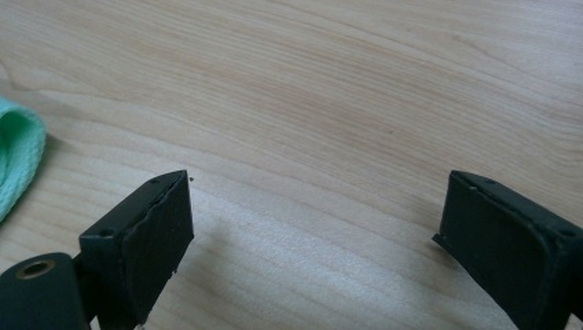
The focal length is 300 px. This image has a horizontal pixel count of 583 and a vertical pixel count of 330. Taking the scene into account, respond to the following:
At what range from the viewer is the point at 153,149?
0.125 m

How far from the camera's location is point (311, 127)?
125mm

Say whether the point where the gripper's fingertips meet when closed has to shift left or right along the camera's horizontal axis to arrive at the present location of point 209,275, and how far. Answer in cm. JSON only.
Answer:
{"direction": "left", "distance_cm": 3.6}

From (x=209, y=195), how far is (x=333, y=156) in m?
0.050

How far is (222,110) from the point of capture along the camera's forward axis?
0.432ft

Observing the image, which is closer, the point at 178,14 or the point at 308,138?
the point at 308,138

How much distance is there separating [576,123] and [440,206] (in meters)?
0.070

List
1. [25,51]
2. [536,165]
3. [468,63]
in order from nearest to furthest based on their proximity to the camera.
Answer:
[536,165] → [468,63] → [25,51]

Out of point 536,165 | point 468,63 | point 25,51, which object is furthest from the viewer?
point 25,51

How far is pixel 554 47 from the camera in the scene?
0.450 ft

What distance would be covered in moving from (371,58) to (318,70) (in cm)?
2.6

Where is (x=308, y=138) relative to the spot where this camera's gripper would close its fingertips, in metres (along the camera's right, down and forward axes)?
(-0.002, -0.017, 0.011)

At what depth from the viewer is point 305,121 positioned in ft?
0.416

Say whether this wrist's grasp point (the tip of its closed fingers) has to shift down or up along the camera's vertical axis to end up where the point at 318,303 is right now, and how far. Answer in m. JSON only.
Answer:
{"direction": "down", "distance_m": 0.038}

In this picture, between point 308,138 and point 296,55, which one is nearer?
point 308,138

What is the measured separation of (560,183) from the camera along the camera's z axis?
0.357ft

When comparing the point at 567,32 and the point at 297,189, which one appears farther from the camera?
the point at 567,32

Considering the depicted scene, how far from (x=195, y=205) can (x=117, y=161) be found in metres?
0.041

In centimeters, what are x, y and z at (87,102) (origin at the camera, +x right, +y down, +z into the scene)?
(-9.5, -2.9, 13.8)

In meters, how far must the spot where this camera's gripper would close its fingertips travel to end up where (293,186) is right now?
0.008

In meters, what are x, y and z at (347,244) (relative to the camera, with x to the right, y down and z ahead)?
(0.019, 0.027, 0.103)

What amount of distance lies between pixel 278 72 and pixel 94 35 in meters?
0.105

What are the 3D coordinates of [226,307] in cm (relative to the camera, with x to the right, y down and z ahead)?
(-2.1, 4.6, 9.6)

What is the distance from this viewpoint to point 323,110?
5.07 inches

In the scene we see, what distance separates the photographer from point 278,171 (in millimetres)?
117

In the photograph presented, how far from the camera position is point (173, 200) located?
7.9cm

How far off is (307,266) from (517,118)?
105mm
